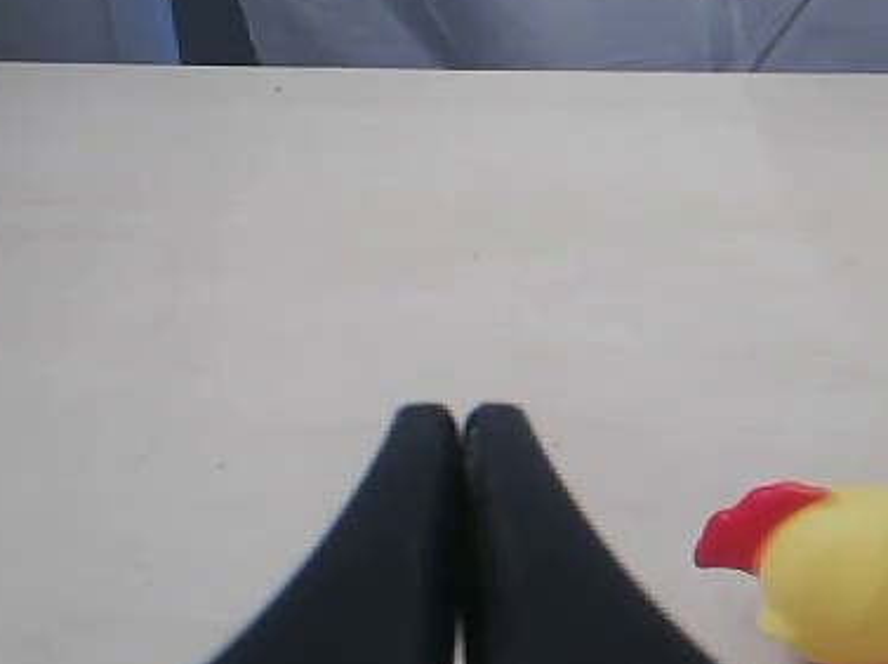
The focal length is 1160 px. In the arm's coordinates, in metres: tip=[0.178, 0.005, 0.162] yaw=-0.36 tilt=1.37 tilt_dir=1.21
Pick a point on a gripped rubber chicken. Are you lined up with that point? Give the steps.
Gripped rubber chicken: pixel (886, 587)
Spot straight below the gripper: below the picture
Error right in the picture ~ 0.107 m
Error up in the picture ~ 0.110 m
Picture right, in the arm's axes = (cos(yaw), sin(yaw)) = (cos(-0.36), sin(-0.36)) = (0.936, -0.352)
Picture up, in the arm's axes = (-sin(yaw), cos(yaw)) = (0.352, 0.936)
Move = error right * picture right + error up * picture up = 0.107 * (0.936, -0.352) + 0.110 * (0.352, 0.936) = (0.139, 0.065) m
Target = tip + move = (0.178, 0.005) + (0.139, 0.065) = (0.317, 0.070) m
Distance to move = sqrt(0.139**2 + 0.065**2) = 0.153 m
Lined up (within 0.02 m)? 0.153 >= 0.02, so no
